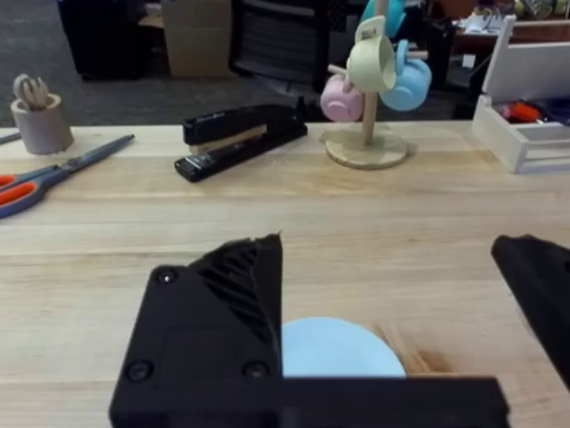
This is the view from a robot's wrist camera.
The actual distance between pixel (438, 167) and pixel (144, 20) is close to 2.94 m.
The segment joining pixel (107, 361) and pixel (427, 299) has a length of 0.26 m.
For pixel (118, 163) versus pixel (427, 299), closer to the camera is pixel (427, 299).
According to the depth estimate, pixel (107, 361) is 0.35 m from the camera.
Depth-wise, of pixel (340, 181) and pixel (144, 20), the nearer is pixel (340, 181).
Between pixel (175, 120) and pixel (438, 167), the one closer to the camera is pixel (438, 167).
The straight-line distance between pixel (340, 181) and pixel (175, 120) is 2.10 m.
